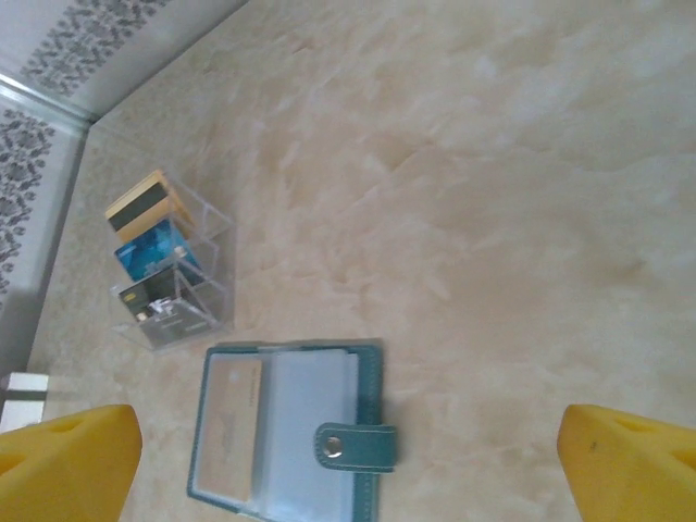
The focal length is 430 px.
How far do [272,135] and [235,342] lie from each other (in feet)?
0.567

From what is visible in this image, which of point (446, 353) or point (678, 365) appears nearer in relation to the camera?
point (678, 365)

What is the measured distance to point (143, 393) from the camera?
1.252ft

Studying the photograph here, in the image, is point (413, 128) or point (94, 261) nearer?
point (413, 128)

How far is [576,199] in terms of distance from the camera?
7.59 inches

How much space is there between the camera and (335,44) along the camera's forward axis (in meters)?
0.339

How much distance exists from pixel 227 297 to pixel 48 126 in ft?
2.011

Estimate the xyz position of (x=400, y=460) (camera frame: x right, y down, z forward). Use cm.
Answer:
(2.6, 9.7, 21.3)

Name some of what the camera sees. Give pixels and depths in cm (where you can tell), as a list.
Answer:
- tan card (234, 419): 28.2 cm
- clear stand (212, 245)

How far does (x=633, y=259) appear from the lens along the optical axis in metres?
0.173

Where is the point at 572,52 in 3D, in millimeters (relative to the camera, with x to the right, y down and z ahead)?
(113, -107, 212)

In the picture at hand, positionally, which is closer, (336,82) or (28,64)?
(336,82)

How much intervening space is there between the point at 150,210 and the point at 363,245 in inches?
7.39

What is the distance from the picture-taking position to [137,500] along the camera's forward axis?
34.3 cm

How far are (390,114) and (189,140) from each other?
0.875 ft

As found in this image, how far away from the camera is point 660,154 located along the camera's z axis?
0.579 ft

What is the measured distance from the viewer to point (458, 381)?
0.205 metres

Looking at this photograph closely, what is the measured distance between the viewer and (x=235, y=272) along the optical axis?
0.341 meters
